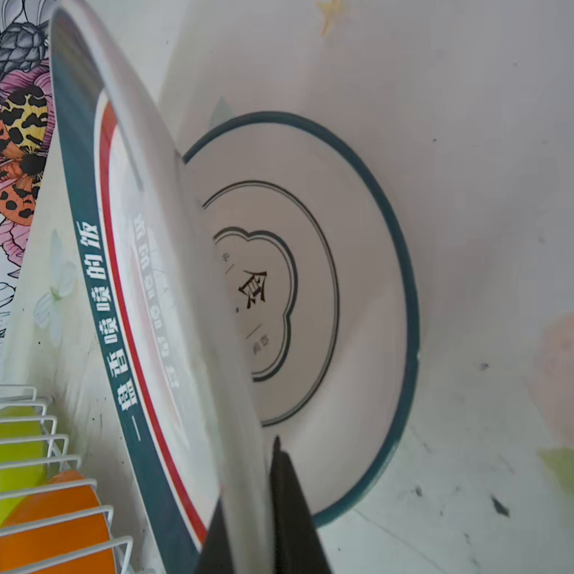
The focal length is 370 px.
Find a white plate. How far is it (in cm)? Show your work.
Pixel: (302, 220)
Edge pixels: (266, 112), (376, 479)
Size in the image = sqrt((376 - 266)^2 + (479 - 112)^2) = 383 px
Physical size: about 16.7 cm
Distance from the camera = focal length * physical size / size in the image = 370 * 16.7 / 383 = 16.1 cm
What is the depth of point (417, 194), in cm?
14.2
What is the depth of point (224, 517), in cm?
6.8
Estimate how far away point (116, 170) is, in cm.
16.5
